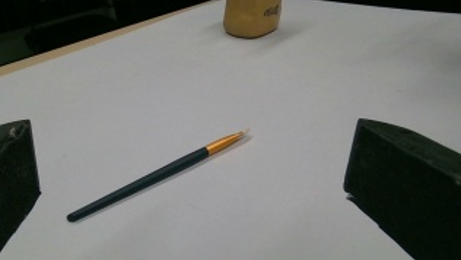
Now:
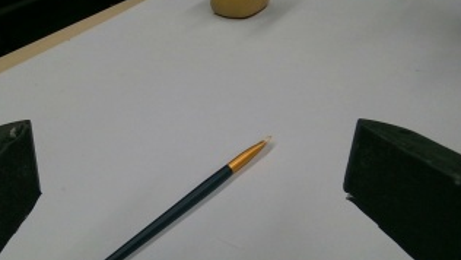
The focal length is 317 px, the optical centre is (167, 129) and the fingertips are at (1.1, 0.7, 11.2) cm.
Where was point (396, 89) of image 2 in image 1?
[382, 102]
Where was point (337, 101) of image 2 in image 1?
[324, 107]
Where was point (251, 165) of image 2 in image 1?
[228, 150]
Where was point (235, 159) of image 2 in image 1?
[213, 143]
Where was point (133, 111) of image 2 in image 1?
[136, 104]
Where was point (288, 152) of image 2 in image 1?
[265, 143]
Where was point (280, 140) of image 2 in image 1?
[258, 134]
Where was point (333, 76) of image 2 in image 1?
[324, 88]
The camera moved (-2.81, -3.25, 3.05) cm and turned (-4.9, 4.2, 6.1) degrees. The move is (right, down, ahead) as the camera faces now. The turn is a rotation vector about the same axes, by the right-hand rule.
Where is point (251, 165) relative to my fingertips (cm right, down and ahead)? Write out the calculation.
In image 1: (228, 150)
Lens distortion: small
Corrected for the turn = (228, 150) rotated by (4.9, -4.2, -6.1) degrees = (205, 118)
Parallax in y = 118 − 165 = -47 px
Pixels from centre = 118 − 129 = -11 px
Depth = (focal length × move down − pixels from centre × move ahead) ÷ parallax = (317 × (-3.25) − (-11) × 3.05) ÷ (-47) = (-1030.25 − (-33.55)) ÷ (-47) = -996.7 ÷ (-47) = 21.2 cm
Right of the camera = (x − centre x) × depth ÷ focal length = (251 − 167) × 21.2 ÷ 317 = 5.6 cm
Down from the camera = (y − centre y) × depth ÷ focal length = (165 − 129) × 21.2 ÷ 317 = 2.4 cm
From the fingertips = (right, down, depth) − fingertips = (5.6, 2.4, 21.2) − (1.1, 0.7, 11.2) = (4.5, 1.7, 10.0) cm
Would the fingertips close on that exact spot? no
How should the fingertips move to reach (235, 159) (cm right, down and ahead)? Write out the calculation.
In image 1: (213, 143)
Lens distortion: small
Corrected for the turn = (213, 143) rotated by (4.9, -4.2, -6.1) degrees = (189, 112)
Parallax in y = 112 − 159 = -47 px
Pixels from centre = 112 − 129 = -17 px
Depth = (focal length × move down − pixels from centre × move ahead) ÷ parallax = (317 × (-3.25) − (-17) × 3.05) ÷ (-47) = (-1030.25 − (-51.85)) ÷ (-47) = -978.4 ÷ (-47) = 20.8 cm
Right of the camera = (x − centre x) × depth ÷ focal length = (235 − 167) × 20.8 ÷ 317 = 4.5 cm
Down from the camera = (y − centre y) × depth ÷ focal length = (159 − 129) × 20.8 ÷ 317 = 2.0 cm
From the fingertips = (right, down, depth) − fingertips = (4.5, 2.0, 20.8) − (1.1, 0.7, 11.2) = (3.4, 1.3, 9.6) cm
Would the fingertips close on that exact spot? no
